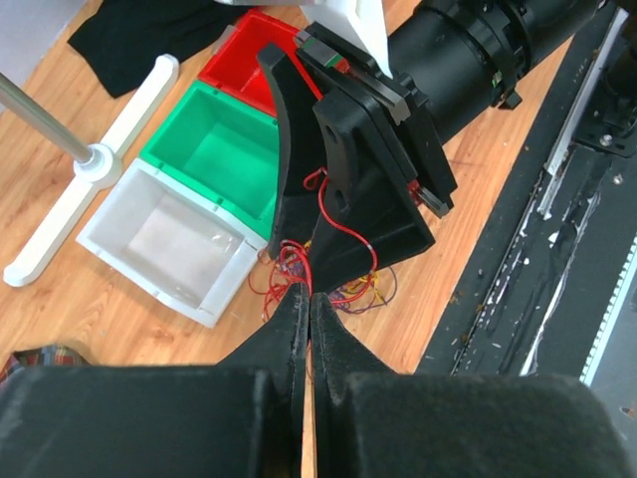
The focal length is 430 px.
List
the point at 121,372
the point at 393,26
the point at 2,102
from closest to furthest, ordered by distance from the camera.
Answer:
1. the point at 121,372
2. the point at 2,102
3. the point at 393,26

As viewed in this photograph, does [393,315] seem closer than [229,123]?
Yes

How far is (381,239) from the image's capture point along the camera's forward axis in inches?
8.72

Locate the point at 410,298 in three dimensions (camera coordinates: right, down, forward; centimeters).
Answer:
(10.8, 6.9, 50.6)

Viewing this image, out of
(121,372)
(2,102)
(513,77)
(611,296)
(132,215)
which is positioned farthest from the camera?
(132,215)

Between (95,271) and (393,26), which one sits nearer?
(95,271)

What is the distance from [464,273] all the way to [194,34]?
1.642 feet

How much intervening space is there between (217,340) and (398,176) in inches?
15.58

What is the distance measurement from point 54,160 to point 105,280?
0.671ft

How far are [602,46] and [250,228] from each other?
0.516m

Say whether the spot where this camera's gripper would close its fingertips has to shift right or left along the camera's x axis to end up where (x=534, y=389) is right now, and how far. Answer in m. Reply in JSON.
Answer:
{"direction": "right", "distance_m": 0.020}

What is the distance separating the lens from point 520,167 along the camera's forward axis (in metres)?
0.541

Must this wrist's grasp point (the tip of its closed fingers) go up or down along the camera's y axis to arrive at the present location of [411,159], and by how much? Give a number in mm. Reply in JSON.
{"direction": "up", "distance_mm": 55}

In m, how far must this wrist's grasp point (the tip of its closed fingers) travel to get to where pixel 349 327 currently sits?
0.367

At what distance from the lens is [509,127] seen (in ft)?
1.811

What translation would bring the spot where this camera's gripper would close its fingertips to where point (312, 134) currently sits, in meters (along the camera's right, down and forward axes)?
(0.000, -0.072, 0.067)

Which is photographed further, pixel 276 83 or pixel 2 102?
pixel 2 102

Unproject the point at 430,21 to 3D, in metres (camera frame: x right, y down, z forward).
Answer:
(0.048, -0.094, 0.186)

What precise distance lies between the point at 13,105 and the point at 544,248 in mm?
597

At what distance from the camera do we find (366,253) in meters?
0.225

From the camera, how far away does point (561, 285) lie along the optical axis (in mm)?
490

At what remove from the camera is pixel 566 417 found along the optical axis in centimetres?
3.3

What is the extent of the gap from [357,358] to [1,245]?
0.667m

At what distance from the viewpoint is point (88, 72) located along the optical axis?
646mm

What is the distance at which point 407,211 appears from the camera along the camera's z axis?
0.668 feet

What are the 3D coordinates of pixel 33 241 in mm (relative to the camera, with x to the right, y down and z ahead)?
(-374, 3, 551)

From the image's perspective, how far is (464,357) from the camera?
0.482 m
